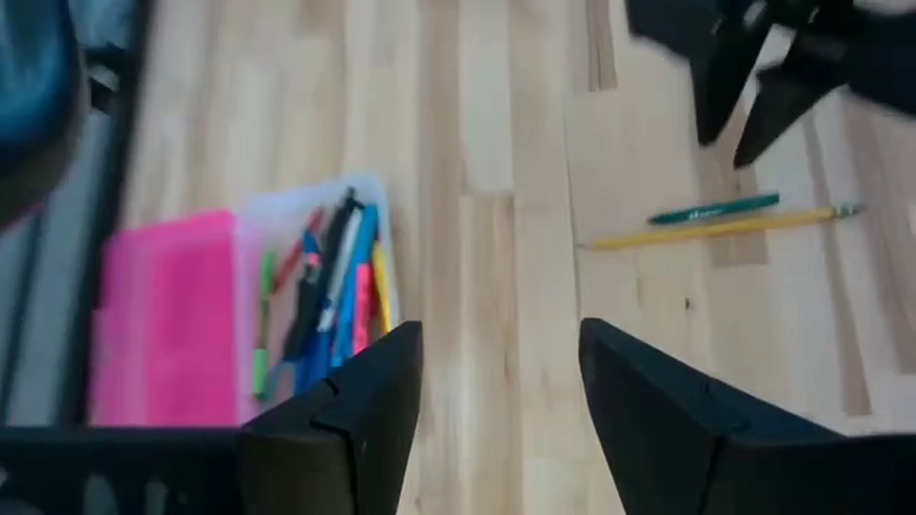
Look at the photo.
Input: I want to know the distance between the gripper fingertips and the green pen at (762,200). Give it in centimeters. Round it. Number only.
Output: 31
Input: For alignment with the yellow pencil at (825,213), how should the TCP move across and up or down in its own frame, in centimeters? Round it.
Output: right: 24, down: 2
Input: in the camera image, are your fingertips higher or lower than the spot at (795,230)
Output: lower
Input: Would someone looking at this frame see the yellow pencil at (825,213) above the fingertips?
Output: yes
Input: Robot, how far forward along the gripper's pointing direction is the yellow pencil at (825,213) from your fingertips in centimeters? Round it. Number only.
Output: 22
